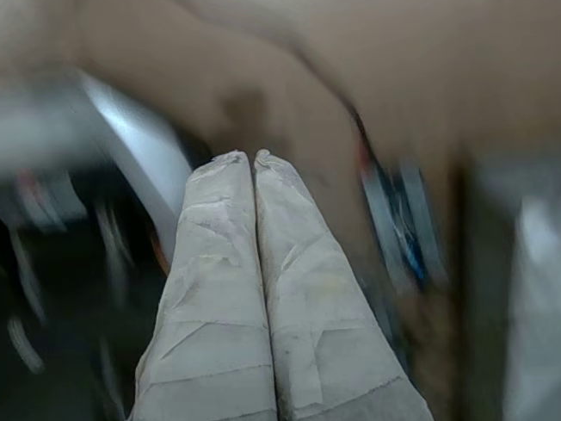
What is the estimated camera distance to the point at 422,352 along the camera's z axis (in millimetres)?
1157

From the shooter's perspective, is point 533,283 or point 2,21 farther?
point 2,21

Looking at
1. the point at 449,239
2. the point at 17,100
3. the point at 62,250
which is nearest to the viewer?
the point at 17,100

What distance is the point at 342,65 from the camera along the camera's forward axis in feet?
3.124

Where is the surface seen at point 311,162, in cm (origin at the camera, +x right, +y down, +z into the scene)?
(5.2, -8.8, 102.3)

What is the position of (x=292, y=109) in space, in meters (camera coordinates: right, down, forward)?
(0.016, -0.176, 0.978)

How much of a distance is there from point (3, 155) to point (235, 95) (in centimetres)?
40.4

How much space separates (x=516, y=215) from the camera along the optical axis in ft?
2.490

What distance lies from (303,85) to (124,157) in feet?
1.199

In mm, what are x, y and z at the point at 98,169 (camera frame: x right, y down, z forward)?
(-254, -57, 743)

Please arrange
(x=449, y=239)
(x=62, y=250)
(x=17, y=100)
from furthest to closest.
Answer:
(x=449, y=239) > (x=62, y=250) > (x=17, y=100)

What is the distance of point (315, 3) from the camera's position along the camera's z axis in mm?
907

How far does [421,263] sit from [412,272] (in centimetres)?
2.4

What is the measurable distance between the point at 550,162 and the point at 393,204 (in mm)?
249

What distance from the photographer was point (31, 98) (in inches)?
27.14

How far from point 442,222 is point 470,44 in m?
0.312

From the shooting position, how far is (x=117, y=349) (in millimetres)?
825

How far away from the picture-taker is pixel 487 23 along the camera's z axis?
0.943m

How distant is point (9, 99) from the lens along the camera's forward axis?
2.259ft

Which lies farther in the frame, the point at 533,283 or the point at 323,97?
the point at 323,97

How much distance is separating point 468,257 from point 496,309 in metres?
0.153

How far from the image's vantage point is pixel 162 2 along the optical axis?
887mm

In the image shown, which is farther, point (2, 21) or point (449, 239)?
point (449, 239)
